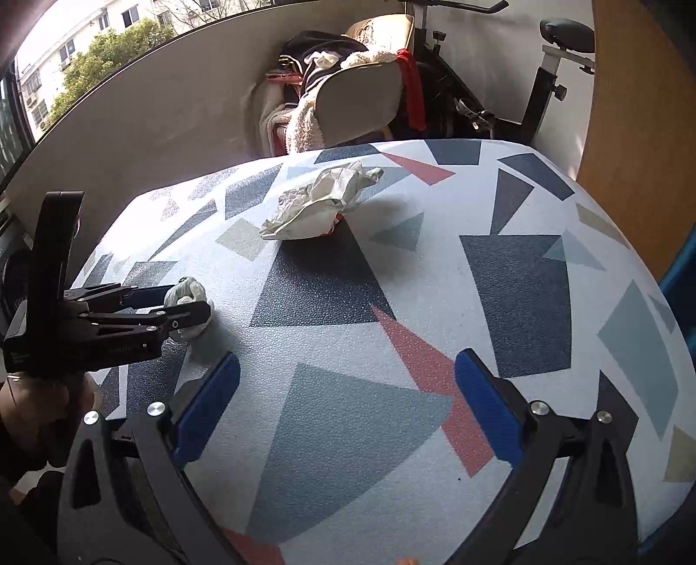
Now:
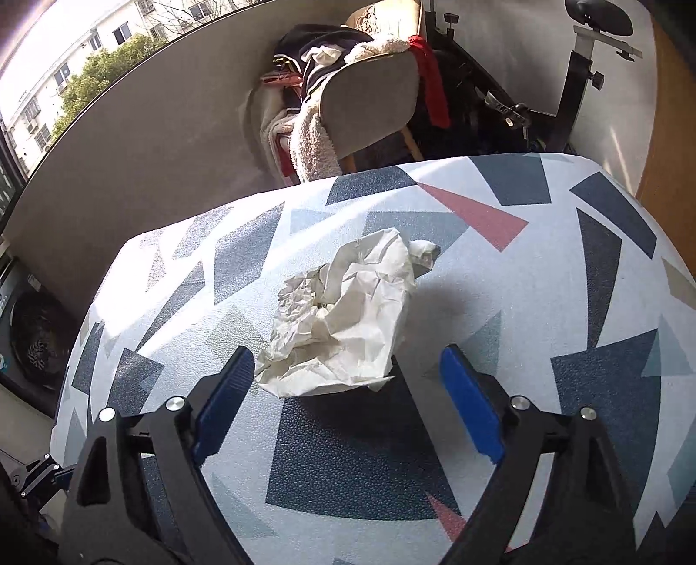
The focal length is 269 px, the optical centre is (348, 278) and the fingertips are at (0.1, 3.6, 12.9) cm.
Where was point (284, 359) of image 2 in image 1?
[281, 224]
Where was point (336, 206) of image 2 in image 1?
[321, 164]
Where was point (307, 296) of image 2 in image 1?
[299, 196]
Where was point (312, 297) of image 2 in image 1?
[302, 197]
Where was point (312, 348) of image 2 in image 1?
[300, 216]
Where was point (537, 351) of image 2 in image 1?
[448, 231]
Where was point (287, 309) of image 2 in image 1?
[284, 204]
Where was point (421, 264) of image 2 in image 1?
[371, 178]
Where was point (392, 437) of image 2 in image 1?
[347, 267]
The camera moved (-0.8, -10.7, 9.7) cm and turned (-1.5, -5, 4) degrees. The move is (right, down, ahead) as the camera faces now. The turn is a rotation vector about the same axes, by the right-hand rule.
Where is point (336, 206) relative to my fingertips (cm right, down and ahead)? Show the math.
Match in image 1: (321, 164)
Lens distortion: too large to triangulate
Estimated depth ≈ 29.8 cm
Right of the camera ≈ -1.4 cm
Down from the camera ≈ -8.2 cm
Offset = (right, down, depth) - fingertips = (-1.4, -8.2, 29.8) - (0.1, 3.6, 12.9) = (-1.5, -11.8, 16.9) cm
Between the fingers? no
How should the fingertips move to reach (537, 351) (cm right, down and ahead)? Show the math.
Match in image 1: (448, 231)
Lens distortion: too large to triangulate
Estimated depth ≈ 13.8 cm
Right of the camera ≈ 12.2 cm
Down from the camera ≈ 4.7 cm
Offset = (right, down, depth) - fingertips = (12.2, 4.7, 13.8) - (0.1, 3.6, 12.9) = (12.1, 1.1, 0.9) cm
Between the fingers? no
